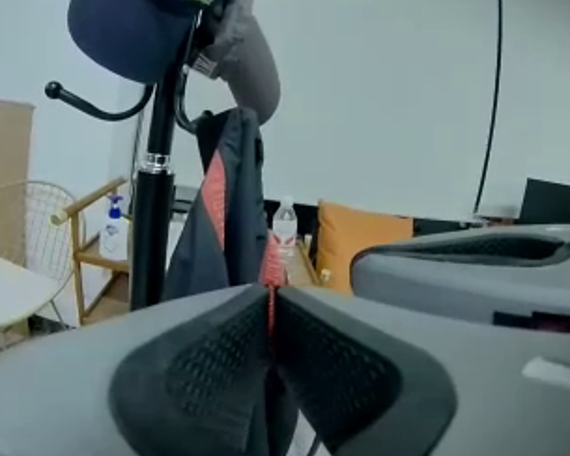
I'd like the distance from the camera to point [329, 62]. 105 centimetres
the camera and point [428, 88] less than 51 centimetres apart? no
Between point [64, 318] and point [464, 275], what's the distance? 145 centimetres
